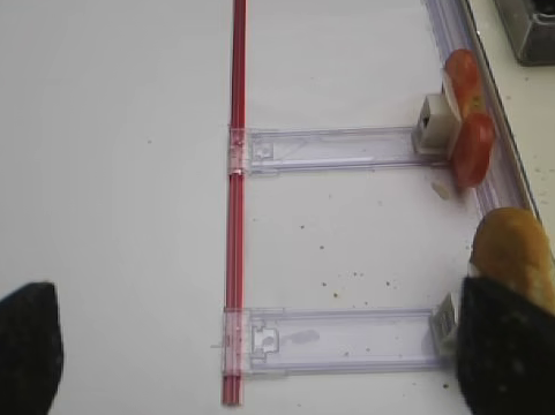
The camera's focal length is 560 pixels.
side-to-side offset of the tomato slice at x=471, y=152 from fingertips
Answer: 0.13 meters right
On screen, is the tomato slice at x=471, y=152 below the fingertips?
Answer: no
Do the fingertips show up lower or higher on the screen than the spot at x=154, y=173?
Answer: lower
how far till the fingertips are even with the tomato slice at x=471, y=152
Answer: 0.22 meters
